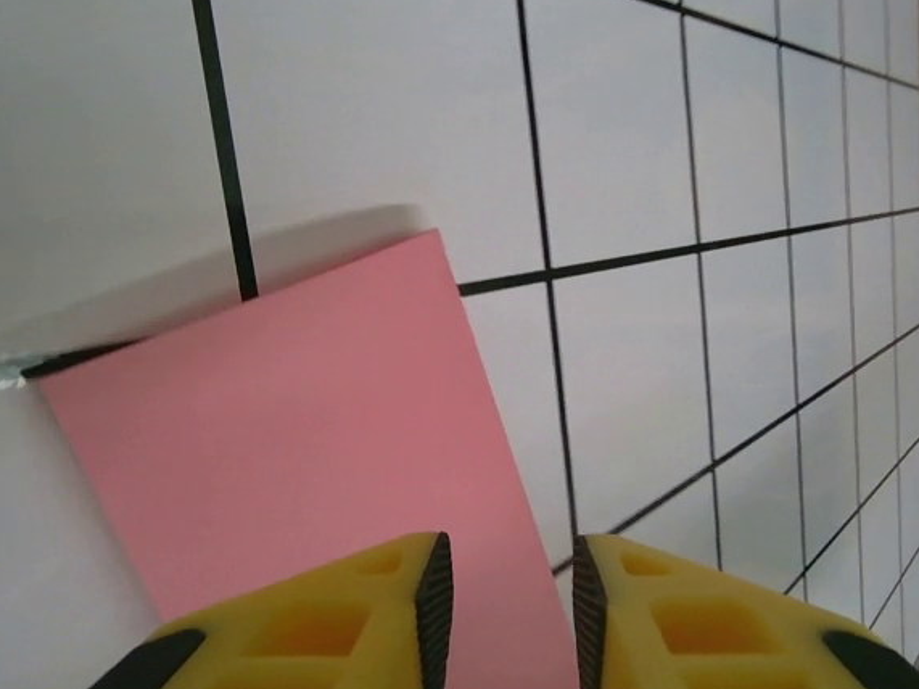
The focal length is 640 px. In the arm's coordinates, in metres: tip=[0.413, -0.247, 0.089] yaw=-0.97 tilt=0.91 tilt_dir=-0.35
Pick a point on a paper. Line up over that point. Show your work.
Paper: at (298, 422)
Going straight down, the gripper lands at: (277, 483)
Gap right in the image: about 0.005 m
Gap up in the image: about 0.014 m
Image right, in the arm's axes = (cos(yaw), sin(yaw)) = (cos(-0.97), sin(-0.97)) = (0.565, -0.825)
Image up, in the arm's axes = (-sin(yaw), cos(yaw)) = (0.825, 0.565)
Move = gap right * image right + gap up * image up = 0.005 * (0.565, -0.825) + 0.014 * (0.825, 0.565) = (0.014, 0.004) m
New position = tip + move = (0.413, -0.247) + (0.014, 0.004) = (0.427, -0.243) m
Length of the move = sqrt(0.014^2 + 0.004^2) = 0.015 m
Lined up before moving (within 0.02 m)? 0.015 < 0.02, so yes
